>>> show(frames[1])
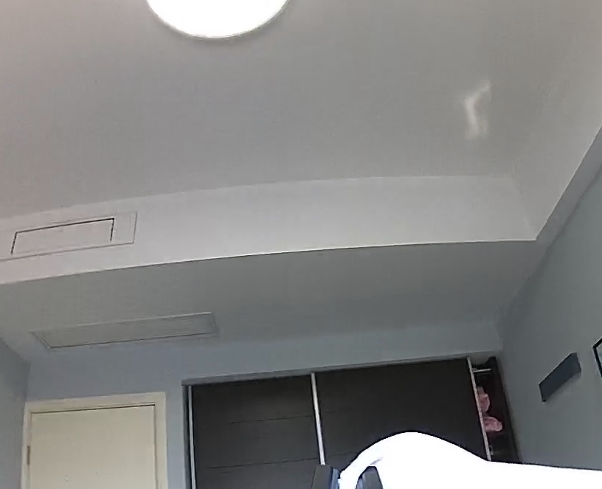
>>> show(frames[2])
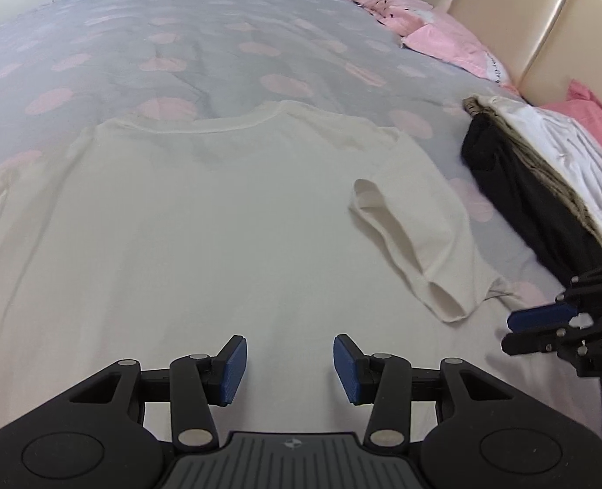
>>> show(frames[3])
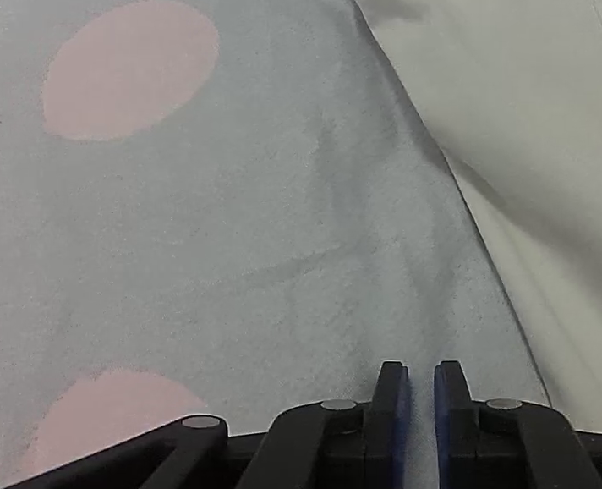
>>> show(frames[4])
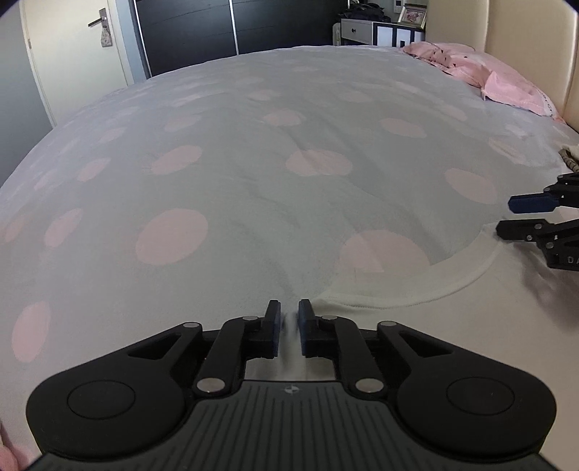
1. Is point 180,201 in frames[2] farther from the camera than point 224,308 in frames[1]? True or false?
False.
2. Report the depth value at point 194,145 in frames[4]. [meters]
Approx. 0.35 meters.
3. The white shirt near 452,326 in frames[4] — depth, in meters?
Approx. 0.16 meters.
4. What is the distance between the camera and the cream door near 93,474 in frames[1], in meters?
Approx. 2.52 meters.
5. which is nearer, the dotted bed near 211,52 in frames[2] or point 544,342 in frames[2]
Point 544,342 in frames[2].
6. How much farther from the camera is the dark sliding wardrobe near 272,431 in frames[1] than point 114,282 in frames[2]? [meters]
2.52 meters.
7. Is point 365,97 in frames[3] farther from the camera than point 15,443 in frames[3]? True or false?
True.
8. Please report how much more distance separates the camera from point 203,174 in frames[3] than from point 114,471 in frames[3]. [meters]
Approx. 0.12 meters.
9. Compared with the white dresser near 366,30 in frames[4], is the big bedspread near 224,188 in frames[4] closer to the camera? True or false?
True.
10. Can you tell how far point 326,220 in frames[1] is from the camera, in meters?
Approx. 2.36 meters.
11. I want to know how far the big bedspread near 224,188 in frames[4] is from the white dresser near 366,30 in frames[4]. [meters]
Approx. 1.53 meters.
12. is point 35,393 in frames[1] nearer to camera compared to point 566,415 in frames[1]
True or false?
False.
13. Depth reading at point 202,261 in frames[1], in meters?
Approx. 2.28 meters.
